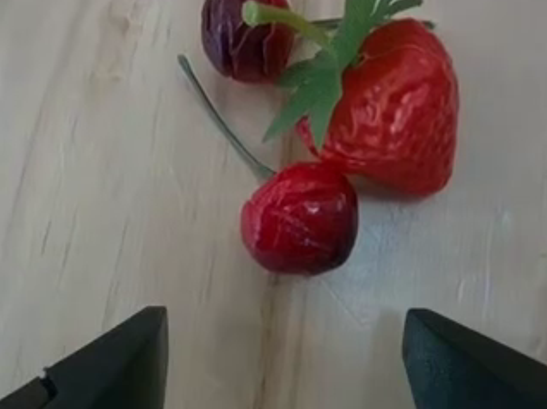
how far away is the strawberry located at (372, 107) from the thin stem located at (260, 14)
1.0 in
I'm wondering whether the red cherry located at (298, 213) is less wide than 2 in. Yes or no?
yes
Depth to the strawberry located at (372, 107), please.
3.9 in
